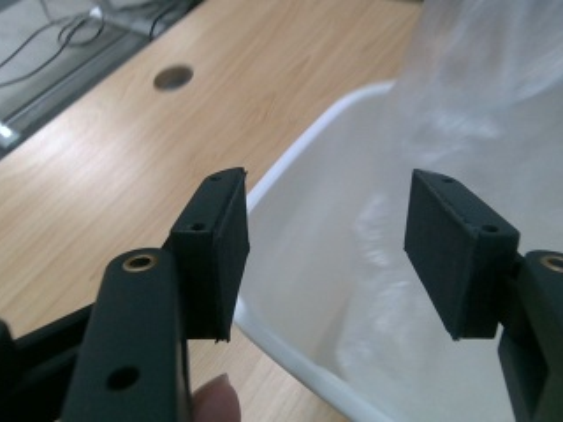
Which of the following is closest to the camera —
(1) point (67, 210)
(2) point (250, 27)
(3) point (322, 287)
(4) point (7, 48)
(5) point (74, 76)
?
(3) point (322, 287)

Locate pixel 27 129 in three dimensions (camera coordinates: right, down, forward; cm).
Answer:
(-96.8, -31.3, 151.5)

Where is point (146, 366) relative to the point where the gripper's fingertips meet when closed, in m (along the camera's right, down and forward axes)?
(-0.030, 0.026, -0.054)

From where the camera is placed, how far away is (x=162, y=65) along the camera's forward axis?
48.5 cm

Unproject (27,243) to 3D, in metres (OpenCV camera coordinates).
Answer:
(-0.228, 0.029, 0.357)

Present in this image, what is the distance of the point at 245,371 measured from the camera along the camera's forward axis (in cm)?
25.9

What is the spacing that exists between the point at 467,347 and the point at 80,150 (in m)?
0.408

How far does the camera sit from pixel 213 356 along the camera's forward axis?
269 millimetres

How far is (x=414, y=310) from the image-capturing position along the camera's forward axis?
0.252 m

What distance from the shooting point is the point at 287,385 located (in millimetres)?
249

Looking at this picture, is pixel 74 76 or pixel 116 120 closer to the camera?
pixel 116 120

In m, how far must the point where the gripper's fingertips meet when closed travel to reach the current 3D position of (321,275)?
0.177

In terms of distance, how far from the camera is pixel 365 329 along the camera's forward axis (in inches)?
10.12

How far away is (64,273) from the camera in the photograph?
1.087ft

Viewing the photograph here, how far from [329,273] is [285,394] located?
0.086 metres

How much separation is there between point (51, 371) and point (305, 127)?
13.31 inches

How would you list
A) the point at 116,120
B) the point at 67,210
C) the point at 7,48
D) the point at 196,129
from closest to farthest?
the point at 67,210, the point at 196,129, the point at 116,120, the point at 7,48

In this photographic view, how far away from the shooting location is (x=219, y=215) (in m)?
0.087

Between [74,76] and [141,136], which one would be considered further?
[74,76]

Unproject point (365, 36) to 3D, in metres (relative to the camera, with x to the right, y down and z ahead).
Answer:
(0.101, -0.210, 0.451)

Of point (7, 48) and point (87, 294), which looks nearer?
point (87, 294)

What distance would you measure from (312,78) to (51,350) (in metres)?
0.398

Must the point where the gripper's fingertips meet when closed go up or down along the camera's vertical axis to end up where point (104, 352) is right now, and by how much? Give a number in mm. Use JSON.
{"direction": "down", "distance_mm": 25}

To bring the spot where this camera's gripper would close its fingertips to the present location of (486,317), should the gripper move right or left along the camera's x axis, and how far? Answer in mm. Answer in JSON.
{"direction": "right", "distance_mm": 33}

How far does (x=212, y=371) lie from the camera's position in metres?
0.263

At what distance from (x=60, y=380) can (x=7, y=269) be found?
0.339 metres

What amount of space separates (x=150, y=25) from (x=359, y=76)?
1.678 metres
